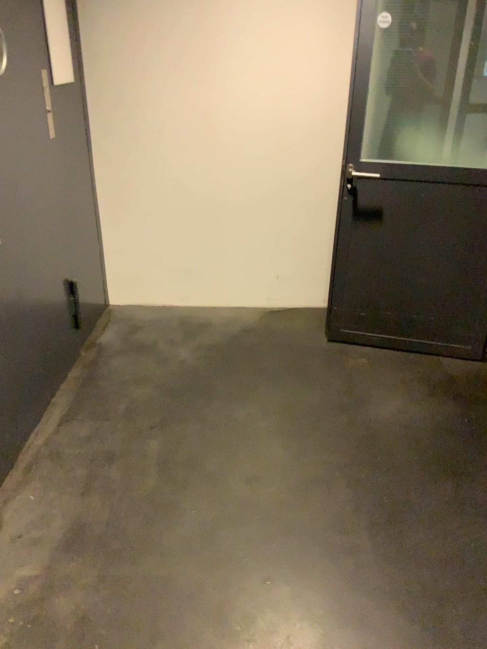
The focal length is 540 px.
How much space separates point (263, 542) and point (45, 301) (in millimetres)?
1452

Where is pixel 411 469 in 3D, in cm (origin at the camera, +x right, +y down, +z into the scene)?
(69, 62, 221)

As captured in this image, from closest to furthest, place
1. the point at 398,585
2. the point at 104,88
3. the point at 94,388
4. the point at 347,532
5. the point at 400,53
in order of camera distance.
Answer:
the point at 398,585, the point at 347,532, the point at 400,53, the point at 94,388, the point at 104,88

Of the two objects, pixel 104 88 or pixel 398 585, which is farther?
pixel 104 88

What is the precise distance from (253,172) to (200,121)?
1.40 ft

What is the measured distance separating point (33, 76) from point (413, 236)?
196 cm

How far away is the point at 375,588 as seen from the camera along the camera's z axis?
172 cm

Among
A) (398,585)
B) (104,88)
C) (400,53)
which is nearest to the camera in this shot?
(398,585)

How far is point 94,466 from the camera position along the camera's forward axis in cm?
222

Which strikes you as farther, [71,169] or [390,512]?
[71,169]

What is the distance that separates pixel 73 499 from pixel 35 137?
1537 mm

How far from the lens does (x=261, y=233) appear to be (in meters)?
3.43

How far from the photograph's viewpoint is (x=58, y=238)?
2.67m

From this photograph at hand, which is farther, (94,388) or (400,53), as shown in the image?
(94,388)

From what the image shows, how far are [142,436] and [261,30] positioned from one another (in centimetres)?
221

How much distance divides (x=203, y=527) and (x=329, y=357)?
1.36 metres

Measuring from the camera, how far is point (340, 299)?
310cm

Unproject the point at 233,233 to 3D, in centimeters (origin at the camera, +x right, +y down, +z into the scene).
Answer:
(-6, -53, 343)

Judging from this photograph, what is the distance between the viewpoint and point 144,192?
332 centimetres

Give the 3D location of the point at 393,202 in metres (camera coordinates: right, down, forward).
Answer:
(0.77, -0.59, 2.77)

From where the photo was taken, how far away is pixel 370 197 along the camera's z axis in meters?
2.79

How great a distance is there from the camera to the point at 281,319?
3.47 m

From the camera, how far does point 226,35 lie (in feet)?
9.62
